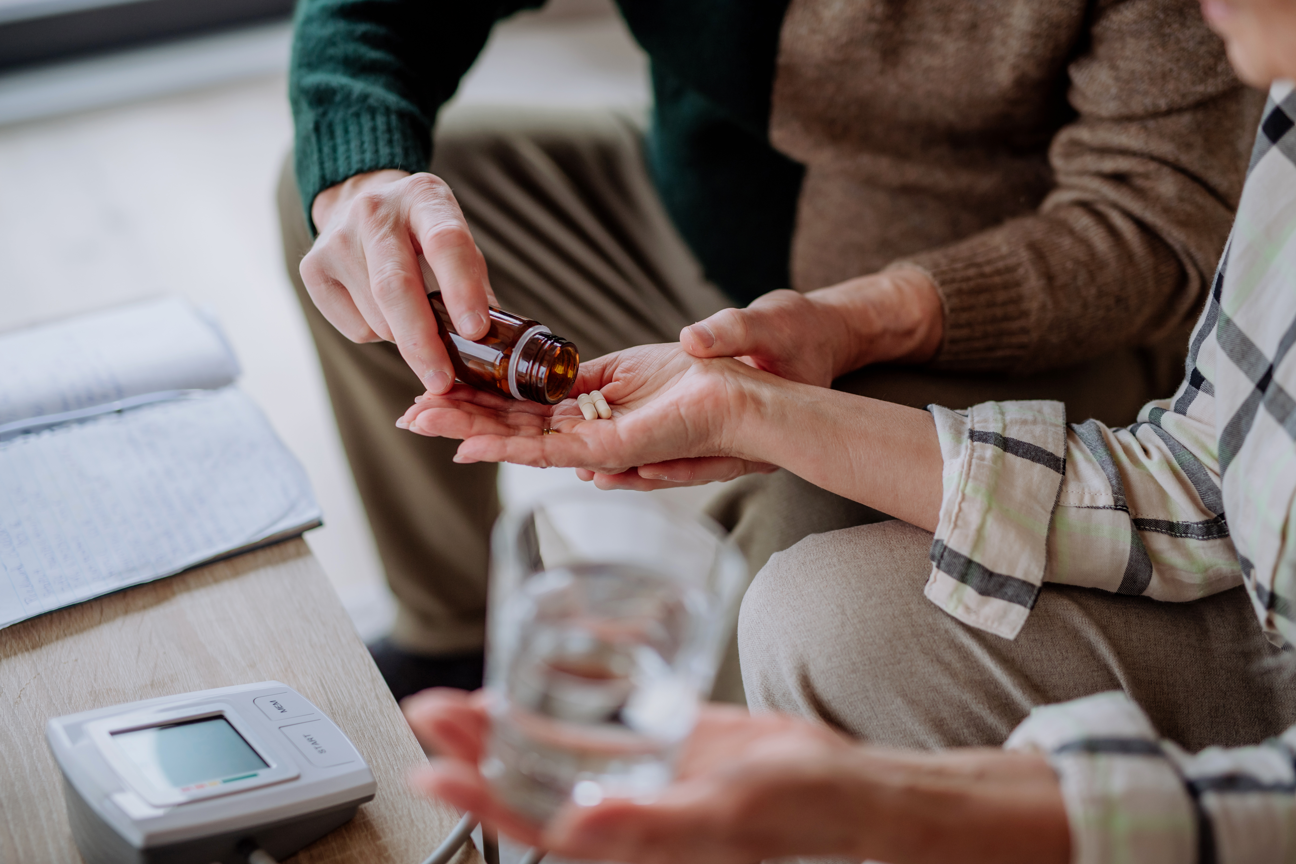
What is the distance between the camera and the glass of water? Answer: 0.528 metres
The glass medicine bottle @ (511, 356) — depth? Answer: 0.723 metres
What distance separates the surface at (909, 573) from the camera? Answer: 0.697 metres
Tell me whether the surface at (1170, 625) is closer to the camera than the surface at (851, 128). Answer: yes
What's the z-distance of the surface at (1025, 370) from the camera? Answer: 0.864 metres
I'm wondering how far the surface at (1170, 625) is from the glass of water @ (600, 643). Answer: 0.324 metres
